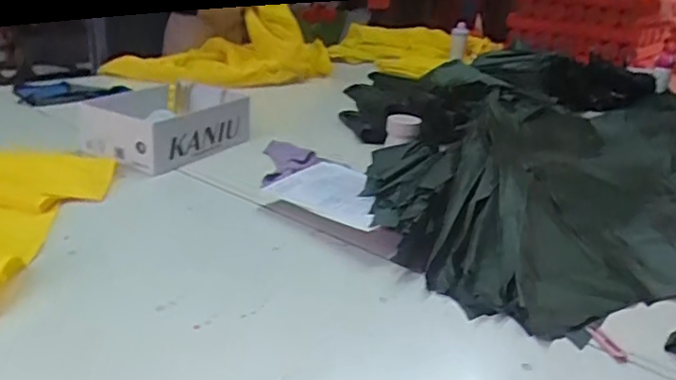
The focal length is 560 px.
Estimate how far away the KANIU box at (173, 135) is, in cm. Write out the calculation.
Opposite edges: (81, 144), (250, 113)
Actual size ≈ 41.9 cm
Apparent size = √((250 − 81)² + (144 − 113)²) = 172 px
Depth = focal length × actual size ÷ apparent size = 560 × 41.9 ÷ 172 = 136.4 cm
